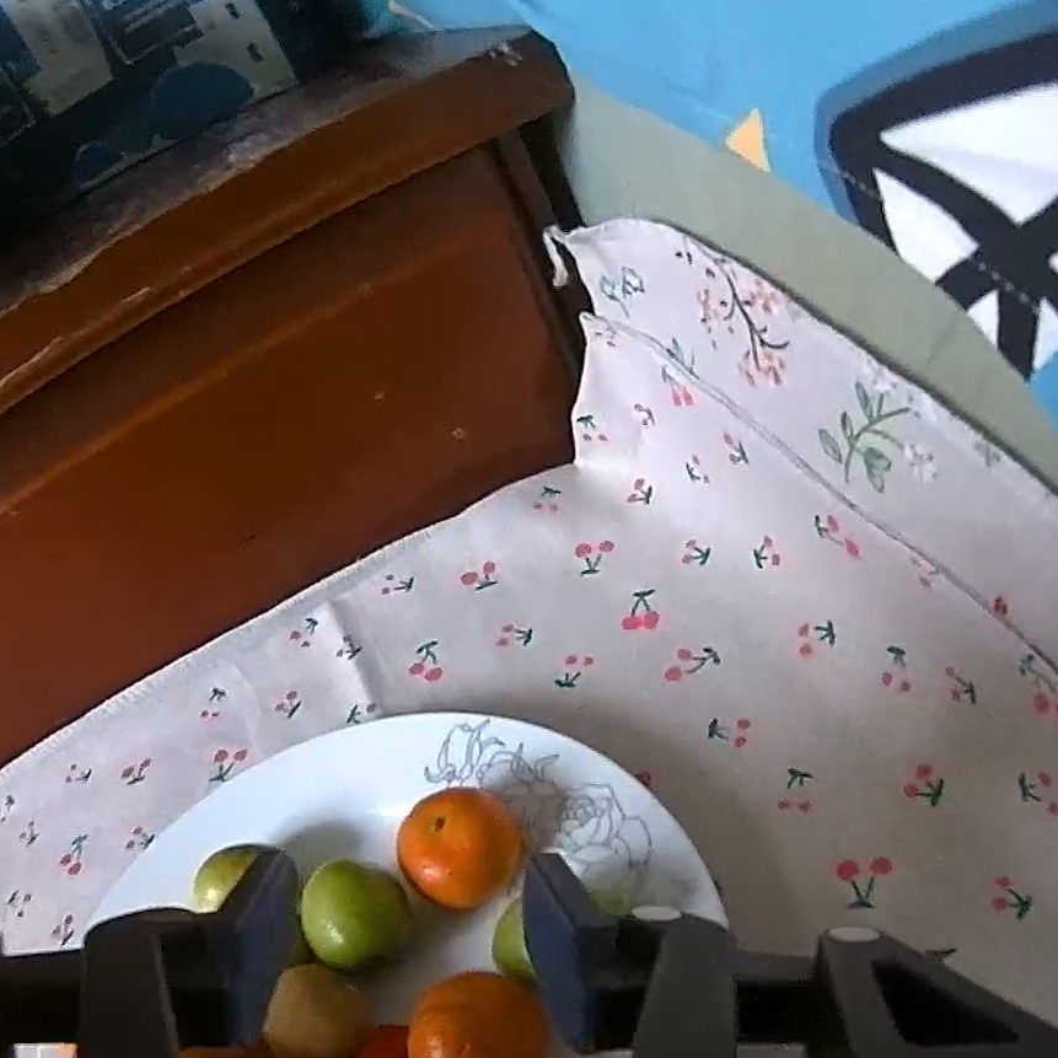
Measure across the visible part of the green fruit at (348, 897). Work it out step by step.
Real size ≈ 3.0 cm
Edges: (335, 860), (374, 966)
Size in pixels = √((374 - 335)² + (966 - 860)²) = 113 px
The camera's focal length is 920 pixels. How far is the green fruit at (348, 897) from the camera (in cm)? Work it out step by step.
Distance from the camera = focal length × real size / size in pixels = 920 × 3.0 / 113 = 24.4 cm
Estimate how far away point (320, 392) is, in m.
0.325
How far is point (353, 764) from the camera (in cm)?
28.8
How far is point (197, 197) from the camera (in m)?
0.256
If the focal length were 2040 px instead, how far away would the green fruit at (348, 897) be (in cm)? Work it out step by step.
Distance from the camera = focal length × real size / size in pixels = 2040 × 3.0 / 113 = 54.2 cm
